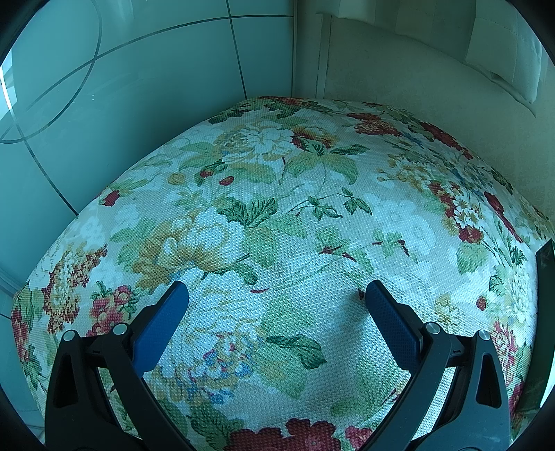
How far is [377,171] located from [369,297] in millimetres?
119

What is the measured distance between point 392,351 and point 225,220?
0.124 m

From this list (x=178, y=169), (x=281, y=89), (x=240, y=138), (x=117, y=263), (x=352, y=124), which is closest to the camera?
(x=117, y=263)

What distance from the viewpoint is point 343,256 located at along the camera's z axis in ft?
0.410

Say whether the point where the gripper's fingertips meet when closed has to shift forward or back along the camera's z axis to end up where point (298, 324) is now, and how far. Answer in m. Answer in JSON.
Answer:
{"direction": "back", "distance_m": 0.029}

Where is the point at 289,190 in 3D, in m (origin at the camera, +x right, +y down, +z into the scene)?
(0.009, -0.026, 0.156)

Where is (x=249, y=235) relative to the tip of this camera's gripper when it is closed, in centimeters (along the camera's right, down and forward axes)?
(-1.7, -2.8, 0.3)

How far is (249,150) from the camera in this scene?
0.186 m

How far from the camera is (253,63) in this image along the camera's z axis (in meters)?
0.312

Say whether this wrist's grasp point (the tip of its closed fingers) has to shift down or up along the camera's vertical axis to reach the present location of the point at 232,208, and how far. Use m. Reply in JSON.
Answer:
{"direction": "up", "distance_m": 0.047}

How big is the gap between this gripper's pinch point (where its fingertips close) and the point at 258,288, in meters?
0.020

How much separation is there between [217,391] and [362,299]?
0.093 m

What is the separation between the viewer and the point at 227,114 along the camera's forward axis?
0.234 meters

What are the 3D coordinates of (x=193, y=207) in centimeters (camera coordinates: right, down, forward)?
(-6.1, -1.3, 14.7)

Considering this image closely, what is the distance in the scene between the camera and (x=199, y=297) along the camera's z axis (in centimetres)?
11.0

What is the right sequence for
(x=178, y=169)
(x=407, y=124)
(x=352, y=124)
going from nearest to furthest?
(x=178, y=169), (x=352, y=124), (x=407, y=124)

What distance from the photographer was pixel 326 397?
7.8 cm

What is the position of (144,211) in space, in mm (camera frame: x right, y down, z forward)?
(-105, -11, 146)

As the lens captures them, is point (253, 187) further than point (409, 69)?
No

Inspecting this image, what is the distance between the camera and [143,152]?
248 mm

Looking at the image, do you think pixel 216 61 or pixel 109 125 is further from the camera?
pixel 216 61

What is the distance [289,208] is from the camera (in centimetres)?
14.6

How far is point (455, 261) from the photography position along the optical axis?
11.9 cm

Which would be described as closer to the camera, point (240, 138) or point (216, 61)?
point (240, 138)

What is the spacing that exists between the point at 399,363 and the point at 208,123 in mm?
271

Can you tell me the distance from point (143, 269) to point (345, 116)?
28.2cm

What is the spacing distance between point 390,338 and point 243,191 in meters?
0.133
